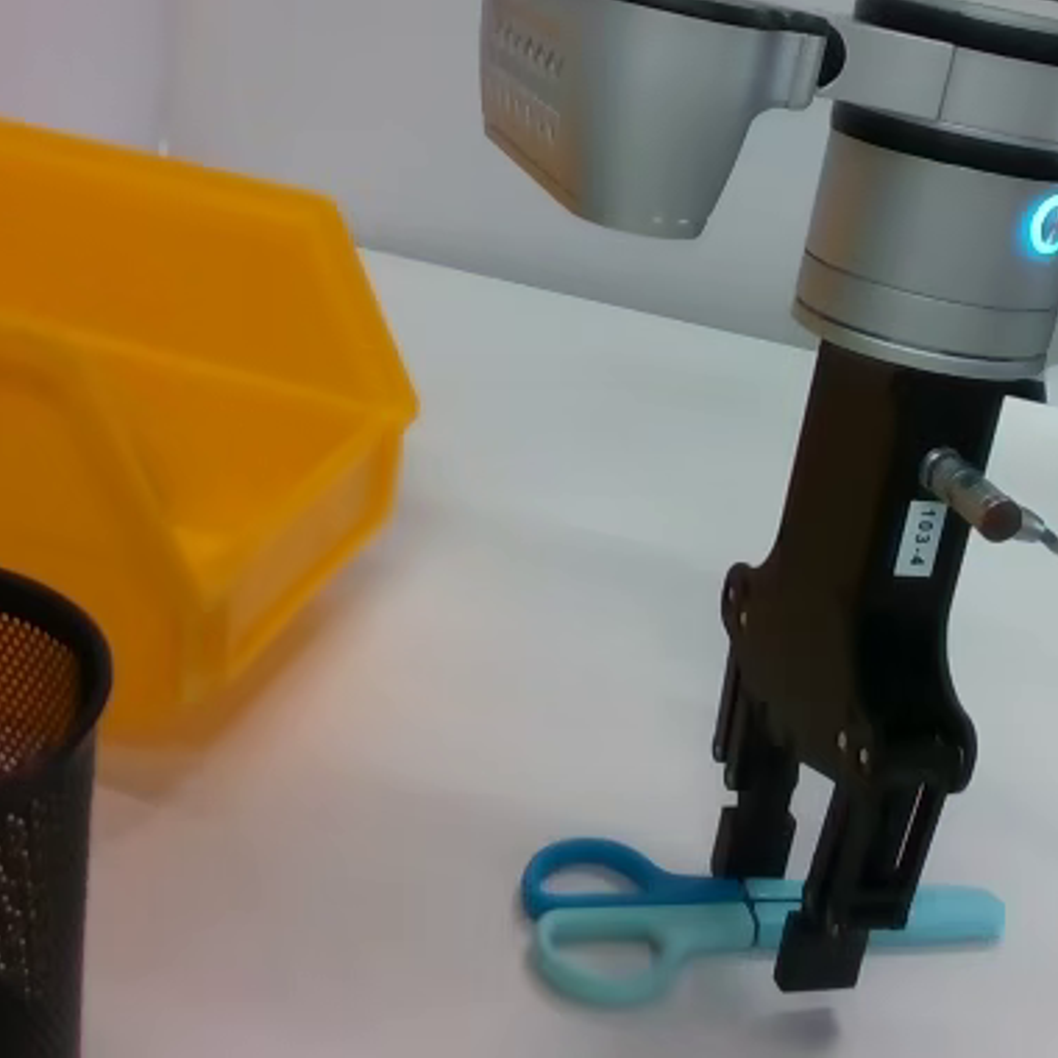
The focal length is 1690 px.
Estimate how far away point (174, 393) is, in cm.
53.6
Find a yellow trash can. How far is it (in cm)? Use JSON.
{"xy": [201, 391], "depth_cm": 53.4}
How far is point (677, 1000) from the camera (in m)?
0.396
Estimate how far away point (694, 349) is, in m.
0.791
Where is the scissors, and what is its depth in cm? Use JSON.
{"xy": [677, 917], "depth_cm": 41.1}
